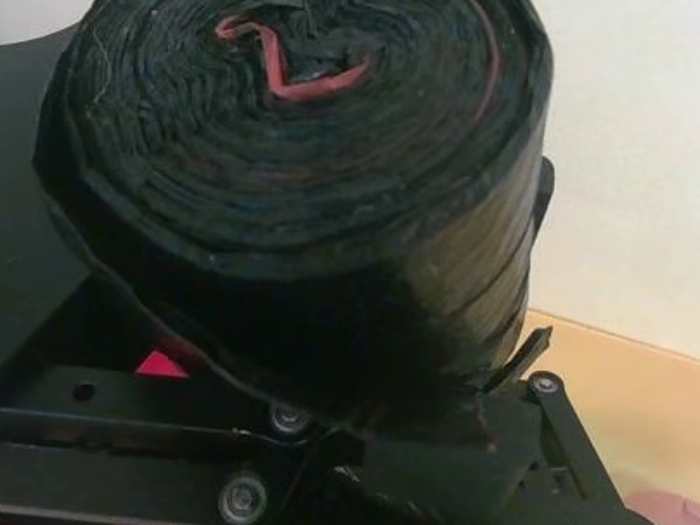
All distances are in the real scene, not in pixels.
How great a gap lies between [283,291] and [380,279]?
0.010 meters

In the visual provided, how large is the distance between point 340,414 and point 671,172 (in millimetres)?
208

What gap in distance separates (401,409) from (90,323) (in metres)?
0.045

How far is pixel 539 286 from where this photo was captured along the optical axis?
0.318m

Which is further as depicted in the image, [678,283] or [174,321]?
[678,283]

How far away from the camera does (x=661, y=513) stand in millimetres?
310

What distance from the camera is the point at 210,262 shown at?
66 mm

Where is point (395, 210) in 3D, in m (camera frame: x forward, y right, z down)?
(0.070, 0.005, -0.005)

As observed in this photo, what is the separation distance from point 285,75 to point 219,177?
12 millimetres

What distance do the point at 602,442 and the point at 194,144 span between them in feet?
1.127

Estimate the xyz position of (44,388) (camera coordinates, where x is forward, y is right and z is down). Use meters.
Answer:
(0.088, -0.039, 0.016)

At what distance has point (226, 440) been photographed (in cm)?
8.7

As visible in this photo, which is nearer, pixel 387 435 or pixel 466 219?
pixel 466 219

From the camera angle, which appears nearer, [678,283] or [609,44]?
[609,44]

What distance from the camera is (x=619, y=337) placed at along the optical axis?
314 millimetres

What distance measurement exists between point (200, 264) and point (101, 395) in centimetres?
3.5

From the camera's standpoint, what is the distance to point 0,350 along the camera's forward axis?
0.087m

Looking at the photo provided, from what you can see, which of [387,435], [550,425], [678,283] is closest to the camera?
[387,435]

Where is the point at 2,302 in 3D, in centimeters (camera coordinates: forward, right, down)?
(9.0, -4.6, 0.5)

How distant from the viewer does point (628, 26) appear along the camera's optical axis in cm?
22.1

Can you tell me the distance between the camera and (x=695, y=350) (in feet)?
0.992

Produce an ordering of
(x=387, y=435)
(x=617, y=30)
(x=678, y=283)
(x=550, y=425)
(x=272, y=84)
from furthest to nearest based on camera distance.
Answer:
(x=678, y=283) > (x=617, y=30) > (x=550, y=425) > (x=387, y=435) > (x=272, y=84)

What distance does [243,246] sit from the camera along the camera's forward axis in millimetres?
70
